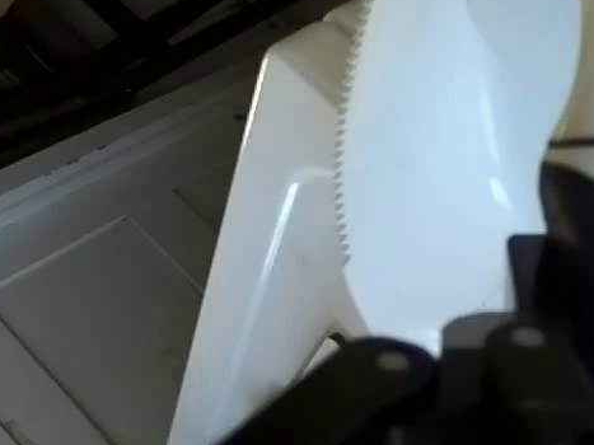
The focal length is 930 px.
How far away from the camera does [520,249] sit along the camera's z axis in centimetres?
15.4

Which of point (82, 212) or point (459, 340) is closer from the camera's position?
point (459, 340)

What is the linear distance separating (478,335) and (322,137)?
312 mm

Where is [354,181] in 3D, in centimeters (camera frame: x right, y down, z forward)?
(2.0, -1.4, 32.3)

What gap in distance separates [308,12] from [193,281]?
0.563 meters

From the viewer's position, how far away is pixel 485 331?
0.420 feet

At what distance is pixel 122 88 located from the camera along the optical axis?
1529 millimetres

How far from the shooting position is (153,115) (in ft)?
5.047

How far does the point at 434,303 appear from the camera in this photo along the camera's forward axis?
1.112 feet

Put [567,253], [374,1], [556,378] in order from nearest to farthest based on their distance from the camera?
1. [556,378]
2. [567,253]
3. [374,1]

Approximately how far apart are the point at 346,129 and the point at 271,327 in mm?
268

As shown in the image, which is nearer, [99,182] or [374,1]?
[374,1]

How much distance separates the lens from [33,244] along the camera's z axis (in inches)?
56.34

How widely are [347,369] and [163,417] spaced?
4.051 feet

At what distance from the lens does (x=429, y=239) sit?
33.9cm

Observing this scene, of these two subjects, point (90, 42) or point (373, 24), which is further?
point (90, 42)

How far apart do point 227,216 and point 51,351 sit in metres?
0.881

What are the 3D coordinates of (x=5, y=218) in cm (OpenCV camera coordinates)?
(-41.0, -0.8, 142.2)

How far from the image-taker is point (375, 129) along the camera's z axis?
31.8cm

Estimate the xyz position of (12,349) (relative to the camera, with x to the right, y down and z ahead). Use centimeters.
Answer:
(-37.4, 16.9, 133.2)

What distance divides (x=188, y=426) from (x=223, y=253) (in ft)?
0.693

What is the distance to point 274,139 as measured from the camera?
1.514 ft

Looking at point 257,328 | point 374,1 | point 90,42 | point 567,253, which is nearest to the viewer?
point 567,253
